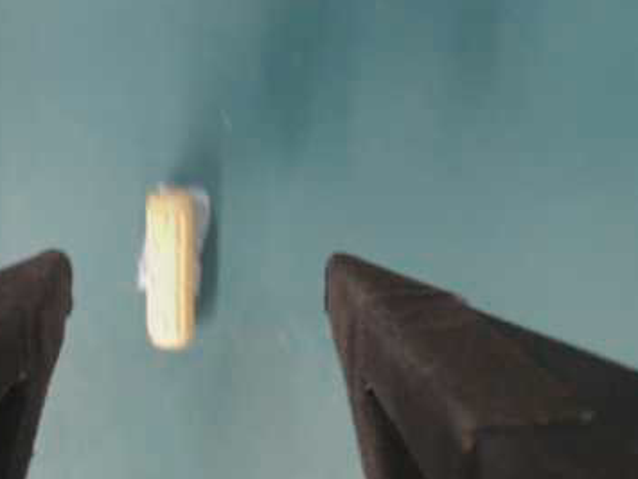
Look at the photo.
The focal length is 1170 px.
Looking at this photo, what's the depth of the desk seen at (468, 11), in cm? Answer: Approximately 20.4 cm.
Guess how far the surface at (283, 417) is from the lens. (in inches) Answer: Estimated at 8.7 in.
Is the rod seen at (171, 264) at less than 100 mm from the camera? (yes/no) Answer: No.
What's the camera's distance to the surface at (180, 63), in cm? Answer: I'd say 20.3 cm.
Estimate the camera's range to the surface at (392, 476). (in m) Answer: Around 0.130 m.
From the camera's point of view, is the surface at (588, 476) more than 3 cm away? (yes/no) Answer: Yes.
